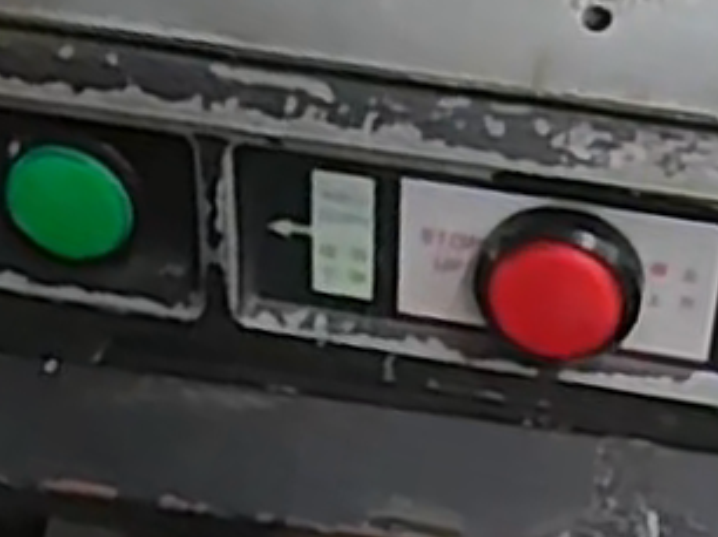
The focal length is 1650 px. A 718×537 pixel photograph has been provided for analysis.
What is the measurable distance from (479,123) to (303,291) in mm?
78

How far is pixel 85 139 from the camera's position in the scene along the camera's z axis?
0.459 meters

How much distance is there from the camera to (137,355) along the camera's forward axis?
490 millimetres

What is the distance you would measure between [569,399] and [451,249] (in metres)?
0.055

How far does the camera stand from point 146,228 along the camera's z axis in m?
0.468

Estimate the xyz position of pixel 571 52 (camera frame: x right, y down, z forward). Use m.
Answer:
(0.054, -0.056, 0.419)

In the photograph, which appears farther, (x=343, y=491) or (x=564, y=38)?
(x=343, y=491)

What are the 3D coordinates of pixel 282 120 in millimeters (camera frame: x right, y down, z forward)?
(-20, -39, 431)

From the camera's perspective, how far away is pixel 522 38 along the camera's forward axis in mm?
423

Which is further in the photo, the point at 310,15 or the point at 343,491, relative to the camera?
the point at 343,491

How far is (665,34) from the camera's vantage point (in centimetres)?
41.8

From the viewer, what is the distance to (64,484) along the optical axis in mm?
485

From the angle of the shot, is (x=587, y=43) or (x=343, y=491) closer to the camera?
(x=587, y=43)

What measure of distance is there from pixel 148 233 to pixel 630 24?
0.484 ft

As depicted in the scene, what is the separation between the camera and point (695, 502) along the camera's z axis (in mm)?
459

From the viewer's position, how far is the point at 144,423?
1.594 feet

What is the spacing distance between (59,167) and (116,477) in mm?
90

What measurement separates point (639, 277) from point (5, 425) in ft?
0.638

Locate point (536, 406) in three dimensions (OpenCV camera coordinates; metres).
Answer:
(0.050, 0.039, 0.467)

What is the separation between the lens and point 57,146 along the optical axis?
46.3 centimetres

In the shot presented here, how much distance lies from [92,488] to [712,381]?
0.586 feet
